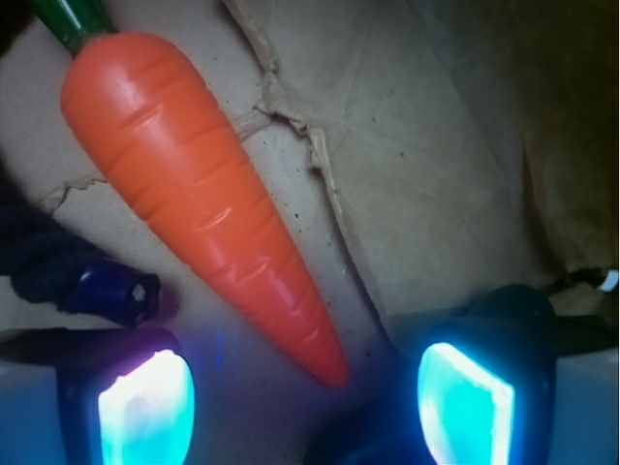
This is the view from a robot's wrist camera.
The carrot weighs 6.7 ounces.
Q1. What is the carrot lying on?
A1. The carrot is lying on a creased, brownish paper or cardboard surface.

Q2. Determine whether pixel (81, 112) or pixel (412, 27) is closer to the camera. Use a full sentence.
A2. Weighing pixel (81, 112) against pixel (412, 27) for camera distance, the nearer is pixel (81, 112).

Q3. Determine the distance from the point at (436, 174) to pixel (284, 374). Use cm. Use a full sentence.
A3. The Euclidean distance from the point at (436, 174) to pixel (284, 374) measures 8.0cm.

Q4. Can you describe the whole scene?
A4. A shiny orange carrot with a green stem lies diagonally on a dim, wrinkled brown surface. A dark rope-like item with a blue end is to its left, and other dark items are at the lower right. Two gripper fingers glowing bright cyan, one with a touch of pink, reach in at the bottom corners.

Q5. Does the gap between the lens and the point at (436, 174) exceed 20cm? (yes/no)
A5. no

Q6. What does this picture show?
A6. It shows an orange toy-like carrot with a green top lying on crumpled brown paper or cardboard, with two glowing gripper fingers at the bottom.

Q7. Are the camera and pixel (284, 374) separated by more than 4.7cm? (yes/no)
A7. yes

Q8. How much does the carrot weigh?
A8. The carrot weighs 6.7 ounces.

